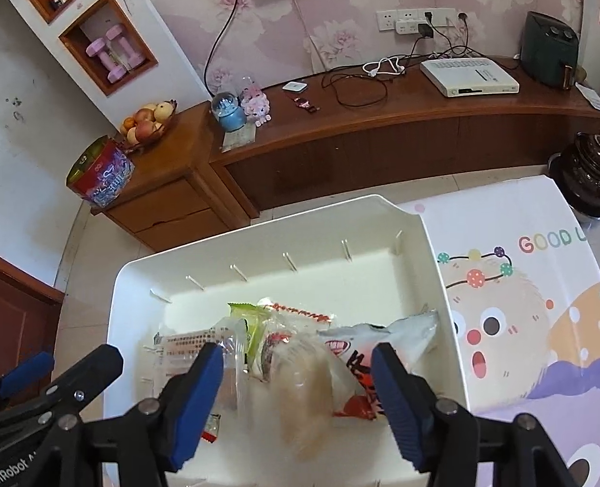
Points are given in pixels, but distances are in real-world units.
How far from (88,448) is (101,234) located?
2.059 m

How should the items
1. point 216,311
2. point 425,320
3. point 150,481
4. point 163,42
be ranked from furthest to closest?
point 163,42, point 216,311, point 425,320, point 150,481

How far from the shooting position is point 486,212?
28.5cm

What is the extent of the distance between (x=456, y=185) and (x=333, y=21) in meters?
0.806

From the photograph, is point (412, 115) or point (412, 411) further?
point (412, 115)

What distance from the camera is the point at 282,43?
96.4 cm

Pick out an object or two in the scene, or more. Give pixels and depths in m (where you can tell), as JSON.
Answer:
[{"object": "cartoon tablecloth", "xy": [537, 286], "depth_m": 0.228}, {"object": "white bin", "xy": [276, 228], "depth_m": 0.259}, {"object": "clear printed snack packet", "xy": [189, 344]}, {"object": "puffed-snack bag", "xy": [305, 402], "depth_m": 0.204}]

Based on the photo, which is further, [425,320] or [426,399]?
[425,320]

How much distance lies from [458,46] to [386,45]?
313 millimetres

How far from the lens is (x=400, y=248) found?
27.8cm

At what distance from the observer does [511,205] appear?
0.279 m

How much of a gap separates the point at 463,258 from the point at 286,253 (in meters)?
0.182

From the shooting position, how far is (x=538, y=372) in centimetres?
18.8

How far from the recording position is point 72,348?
1.262 metres

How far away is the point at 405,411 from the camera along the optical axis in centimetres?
7.5

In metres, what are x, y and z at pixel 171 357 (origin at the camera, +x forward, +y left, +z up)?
(0.246, 0.123, -0.106)

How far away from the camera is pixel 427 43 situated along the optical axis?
3.000 feet

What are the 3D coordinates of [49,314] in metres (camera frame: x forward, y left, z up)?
(1.421, 1.704, -0.430)
